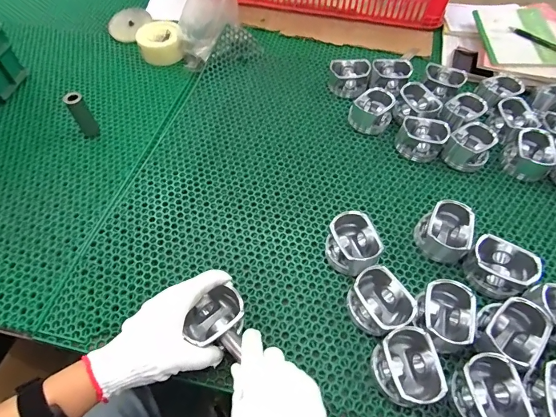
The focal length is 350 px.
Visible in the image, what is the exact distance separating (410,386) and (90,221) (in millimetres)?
482

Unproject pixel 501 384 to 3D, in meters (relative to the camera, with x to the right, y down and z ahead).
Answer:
(0.244, 0.192, 0.380)

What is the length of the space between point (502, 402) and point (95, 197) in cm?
59.8

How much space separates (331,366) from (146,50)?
69.2 centimetres

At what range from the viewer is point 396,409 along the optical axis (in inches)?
15.42

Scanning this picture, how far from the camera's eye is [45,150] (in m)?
0.604

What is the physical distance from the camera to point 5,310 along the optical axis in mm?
445

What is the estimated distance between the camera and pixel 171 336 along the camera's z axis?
1.214 feet

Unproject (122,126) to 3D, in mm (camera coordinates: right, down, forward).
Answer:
(-284, -151, 639)

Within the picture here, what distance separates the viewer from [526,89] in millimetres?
647

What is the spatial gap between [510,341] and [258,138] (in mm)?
471

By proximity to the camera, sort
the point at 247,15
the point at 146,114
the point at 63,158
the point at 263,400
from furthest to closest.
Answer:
the point at 247,15
the point at 146,114
the point at 63,158
the point at 263,400

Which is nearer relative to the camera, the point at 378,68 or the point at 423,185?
the point at 423,185

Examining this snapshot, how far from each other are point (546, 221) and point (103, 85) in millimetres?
825

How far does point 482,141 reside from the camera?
577 millimetres

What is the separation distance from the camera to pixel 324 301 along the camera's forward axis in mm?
459

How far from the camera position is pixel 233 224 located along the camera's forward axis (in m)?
0.521

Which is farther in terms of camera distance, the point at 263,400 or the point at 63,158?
the point at 63,158

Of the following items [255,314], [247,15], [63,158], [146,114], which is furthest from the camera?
[247,15]

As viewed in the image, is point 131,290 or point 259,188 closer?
point 131,290

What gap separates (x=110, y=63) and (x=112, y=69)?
0.024 meters

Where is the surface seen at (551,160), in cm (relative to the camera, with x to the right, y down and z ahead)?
(42.7, -7.5, 54.4)

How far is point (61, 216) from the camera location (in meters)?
0.524
